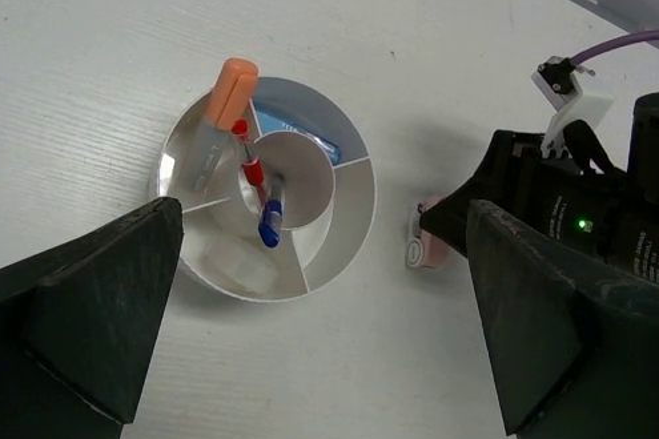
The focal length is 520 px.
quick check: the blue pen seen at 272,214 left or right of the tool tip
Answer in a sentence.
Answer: Relative to the gripper, the blue pen seen at 272,214 is on the left.
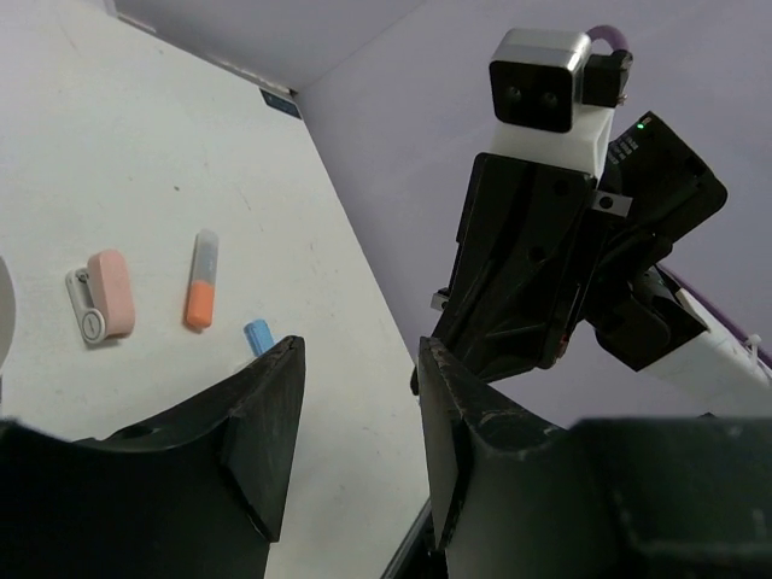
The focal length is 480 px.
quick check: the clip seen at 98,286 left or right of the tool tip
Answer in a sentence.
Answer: Relative to the gripper, the clip seen at 98,286 is on the left.
